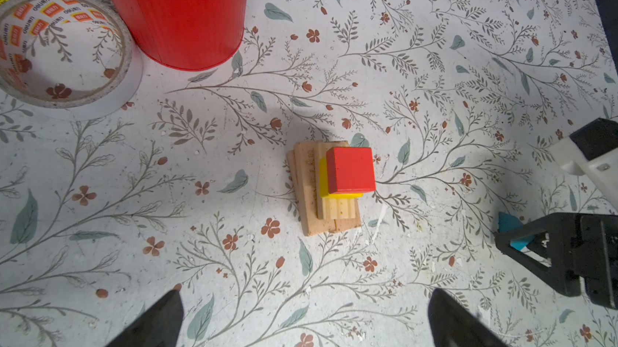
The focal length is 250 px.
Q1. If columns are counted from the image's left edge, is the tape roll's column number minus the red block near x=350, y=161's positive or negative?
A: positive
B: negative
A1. B: negative

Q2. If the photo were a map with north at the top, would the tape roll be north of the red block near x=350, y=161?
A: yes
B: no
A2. A: yes

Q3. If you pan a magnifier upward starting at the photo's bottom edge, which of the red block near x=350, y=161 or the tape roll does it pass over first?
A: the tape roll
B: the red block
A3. B: the red block

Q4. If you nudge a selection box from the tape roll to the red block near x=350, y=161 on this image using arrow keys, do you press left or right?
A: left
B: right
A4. B: right

